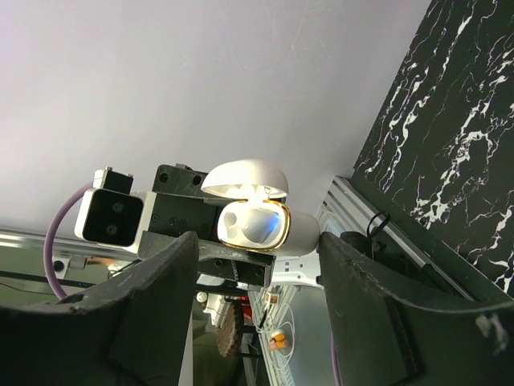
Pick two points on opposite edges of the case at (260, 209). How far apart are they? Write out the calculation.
Real size: about 4.3 cm
Endpoints: (244, 160), (276, 254)
Size in the image = sqrt((276 - 244)^2 + (254 - 160)^2) = 99 px
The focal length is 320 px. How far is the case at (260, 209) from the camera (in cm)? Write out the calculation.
Depth = focal length * real size / size in the image = 320 * 4.3 / 99 = 13.9 cm
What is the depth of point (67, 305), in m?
0.065
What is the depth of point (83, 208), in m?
0.238
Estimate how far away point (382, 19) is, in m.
0.618
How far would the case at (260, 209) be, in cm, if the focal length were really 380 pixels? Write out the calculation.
Depth = focal length * real size / size in the image = 380 * 4.3 / 99 = 16.5 cm
